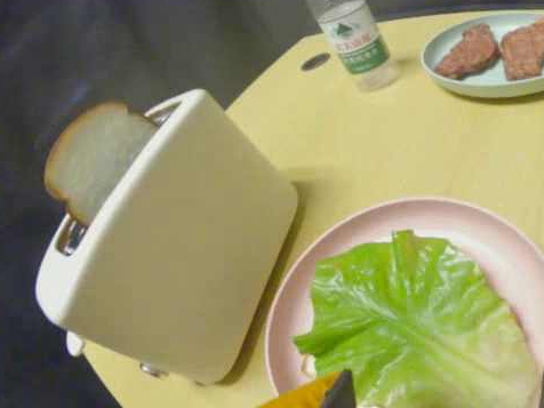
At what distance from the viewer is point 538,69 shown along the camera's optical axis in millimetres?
304

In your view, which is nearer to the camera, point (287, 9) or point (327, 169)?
point (327, 169)

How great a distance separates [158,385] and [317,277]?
251 millimetres

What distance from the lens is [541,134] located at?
27.0 centimetres

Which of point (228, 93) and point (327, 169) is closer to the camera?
point (327, 169)

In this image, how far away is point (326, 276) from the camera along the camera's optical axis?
26.6 cm

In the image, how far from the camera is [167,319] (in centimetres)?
25.7

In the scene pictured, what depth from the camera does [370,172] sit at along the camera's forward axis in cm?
36.1

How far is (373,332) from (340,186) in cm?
19.0

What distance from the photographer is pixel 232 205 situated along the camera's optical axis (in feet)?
1.010

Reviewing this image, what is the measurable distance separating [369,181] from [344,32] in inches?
8.69

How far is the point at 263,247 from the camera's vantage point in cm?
33.1

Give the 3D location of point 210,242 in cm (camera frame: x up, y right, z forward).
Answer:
(-3.2, -4.9, 28.9)

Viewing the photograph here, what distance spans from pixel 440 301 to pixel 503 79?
1.018 ft

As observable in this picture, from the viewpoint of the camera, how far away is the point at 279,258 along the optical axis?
352mm

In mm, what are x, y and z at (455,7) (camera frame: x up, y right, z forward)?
(472, 311, 604)

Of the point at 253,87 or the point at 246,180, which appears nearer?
the point at 246,180

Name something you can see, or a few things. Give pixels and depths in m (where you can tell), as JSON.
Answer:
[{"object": "pink plate", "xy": [534, 285], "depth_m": 0.179}, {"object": "bread slice", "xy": [96, 156]}, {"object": "leafy greens", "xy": [418, 328], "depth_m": 0.201}, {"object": "water bottle", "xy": [346, 22]}, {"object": "cream toaster", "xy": [174, 238], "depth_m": 0.265}]
